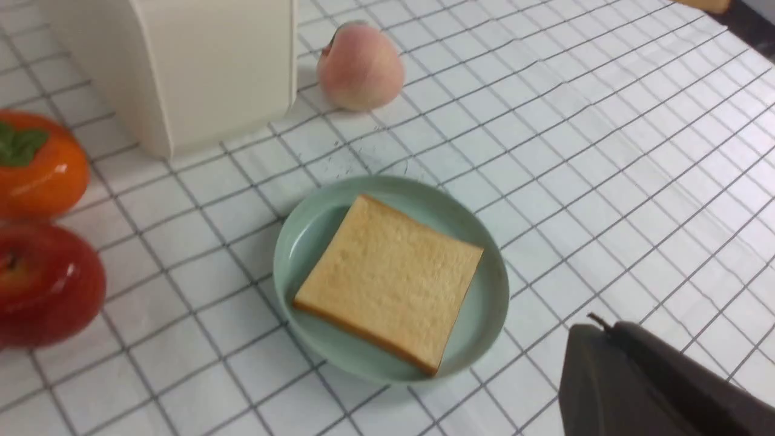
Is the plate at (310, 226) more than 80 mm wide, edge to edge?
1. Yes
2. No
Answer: 1
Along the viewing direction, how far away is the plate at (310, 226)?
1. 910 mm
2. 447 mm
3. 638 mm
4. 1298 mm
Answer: 2
